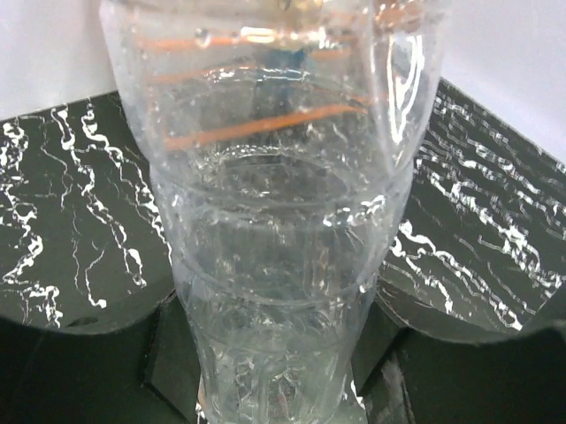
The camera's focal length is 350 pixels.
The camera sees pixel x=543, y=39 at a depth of 65.4cm.
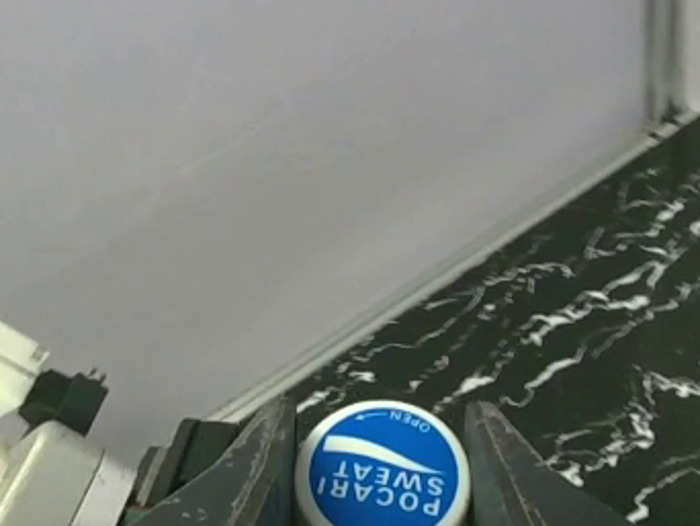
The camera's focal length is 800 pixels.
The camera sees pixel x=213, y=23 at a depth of 59.8cm.
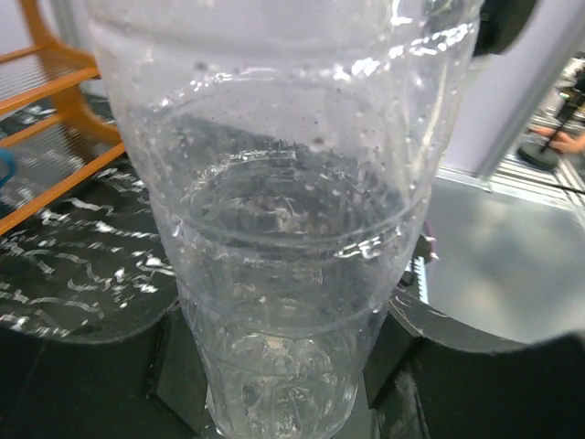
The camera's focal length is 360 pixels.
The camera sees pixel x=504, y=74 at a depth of 69.0cm.
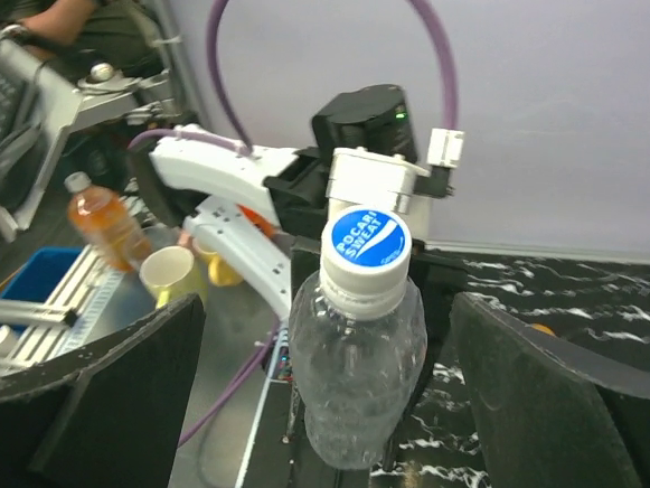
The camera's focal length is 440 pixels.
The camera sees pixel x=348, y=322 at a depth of 15.6cm.
